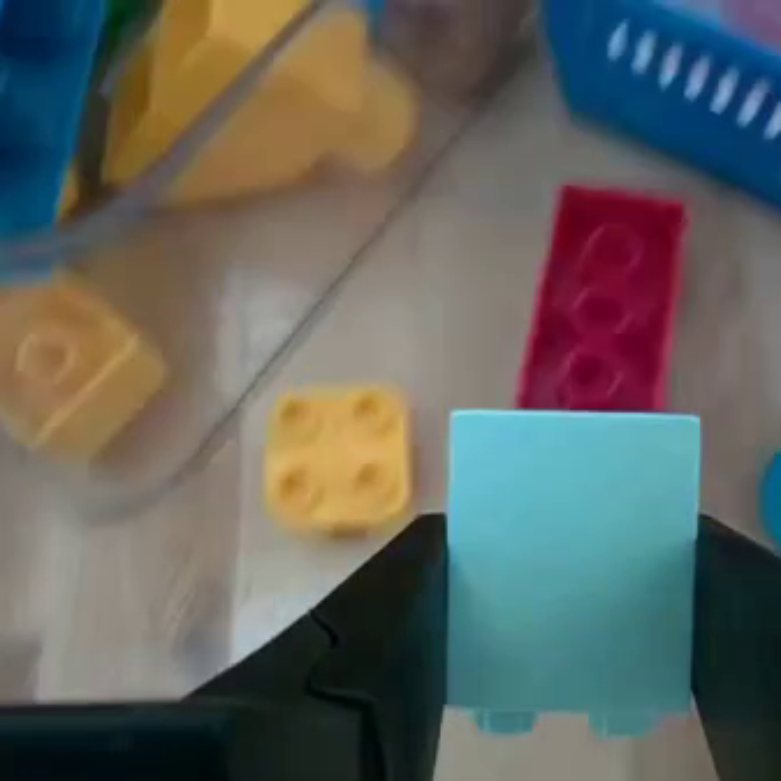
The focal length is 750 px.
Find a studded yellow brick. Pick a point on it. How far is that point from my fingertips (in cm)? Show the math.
Where the fingertips would meet: pixel (570, 556), depth ≈ 11.0 cm
Studded yellow brick: pixel (339, 460), depth ≈ 16.4 cm
Ahead = object depth - fingertip depth = 16.4 - 11.0 = 5.4 cm
Right of the fingertips ≈ -4.5 cm
Down from the fingertips ≈ -1.1 cm
Straight-line distance = √(ahead² + right² + down²) = √(5.4² + (-4.5)² + (-1.1)²) = 7.1 cm
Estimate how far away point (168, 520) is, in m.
0.181
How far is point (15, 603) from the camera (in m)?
0.174
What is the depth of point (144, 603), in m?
0.174
